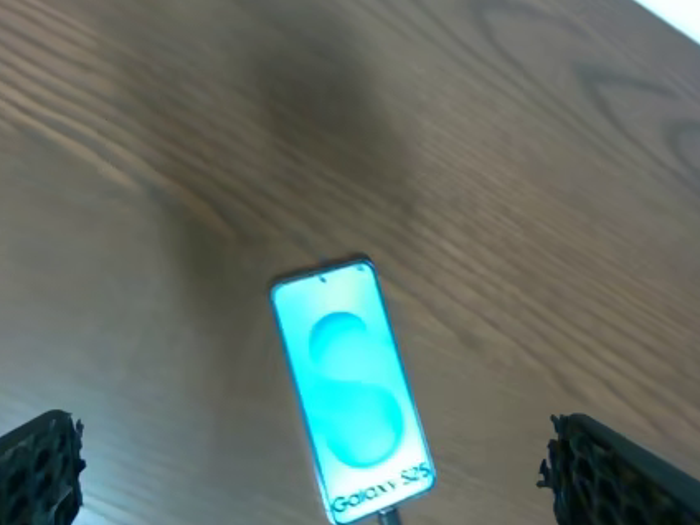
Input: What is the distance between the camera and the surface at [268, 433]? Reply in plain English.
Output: The distance from the camera to the surface at [268, 433] is 30.9 centimetres.
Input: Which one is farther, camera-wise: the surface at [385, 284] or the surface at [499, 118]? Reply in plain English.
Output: Comparing the surface at [385, 284] with the surface at [499, 118], the object at greater depth is the surface at [499, 118].
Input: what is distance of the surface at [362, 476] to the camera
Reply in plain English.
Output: The camera sees the surface at [362, 476] at a depth of 31.7 centimetres.
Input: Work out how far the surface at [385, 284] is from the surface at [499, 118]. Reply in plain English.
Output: The vector from the surface at [385, 284] to the surface at [499, 118] has a length of 16.2 centimetres.
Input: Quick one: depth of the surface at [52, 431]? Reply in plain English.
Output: The photo places the surface at [52, 431] at a depth of 8.8 centimetres.
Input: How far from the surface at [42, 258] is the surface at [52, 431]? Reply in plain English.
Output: distance from the surface at [52, 431] to the surface at [42, 258] is roughly 22.9 centimetres
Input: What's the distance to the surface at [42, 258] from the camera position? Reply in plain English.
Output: The camera is separated from the surface at [42, 258] by 28.1 centimetres.
